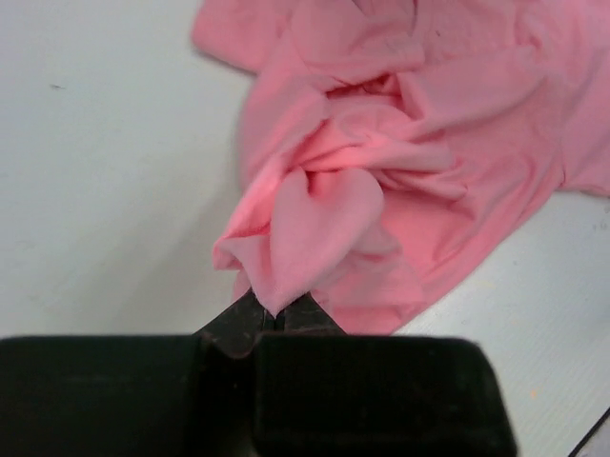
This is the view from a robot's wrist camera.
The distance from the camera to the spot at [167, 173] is 32.4 cm.
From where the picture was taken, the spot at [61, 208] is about 32.0 cm away.
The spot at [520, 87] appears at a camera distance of 31.7 cm.
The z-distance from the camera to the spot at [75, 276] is 31.5 cm.
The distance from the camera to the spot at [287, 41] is 31.2 cm.
